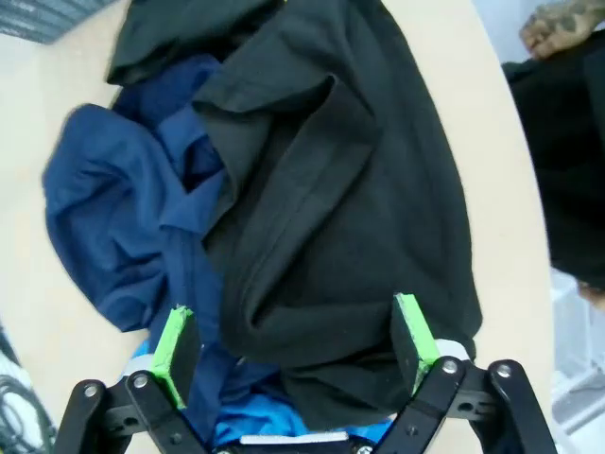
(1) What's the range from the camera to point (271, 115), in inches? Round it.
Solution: ~6 inches.
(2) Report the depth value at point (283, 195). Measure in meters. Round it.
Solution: ~0.15 meters.
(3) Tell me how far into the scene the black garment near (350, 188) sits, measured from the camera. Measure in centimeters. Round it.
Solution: ~16 centimeters.
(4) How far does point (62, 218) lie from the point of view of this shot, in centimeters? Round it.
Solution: ~21 centimeters.
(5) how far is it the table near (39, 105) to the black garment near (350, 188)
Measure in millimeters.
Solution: ~325 millimeters.
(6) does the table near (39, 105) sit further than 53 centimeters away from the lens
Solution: No.
